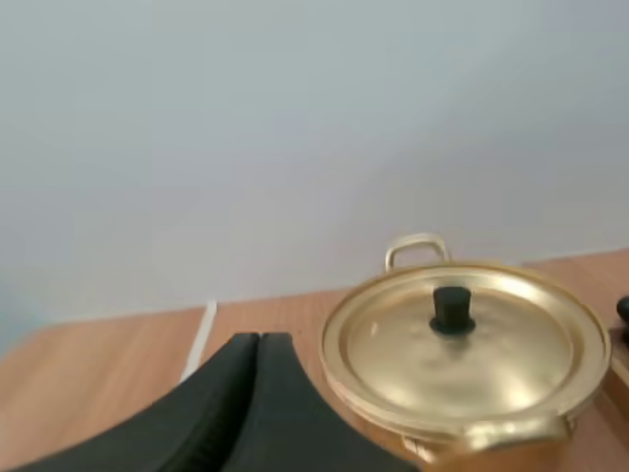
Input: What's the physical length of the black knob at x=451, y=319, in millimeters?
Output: 29 millimeters.
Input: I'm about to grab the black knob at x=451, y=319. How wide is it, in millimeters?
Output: 20 millimeters.
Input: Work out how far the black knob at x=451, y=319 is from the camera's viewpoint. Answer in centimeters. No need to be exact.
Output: 29 centimeters.
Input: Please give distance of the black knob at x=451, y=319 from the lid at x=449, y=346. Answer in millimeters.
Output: 17 millimeters.
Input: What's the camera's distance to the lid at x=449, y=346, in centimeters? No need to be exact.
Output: 28 centimeters.
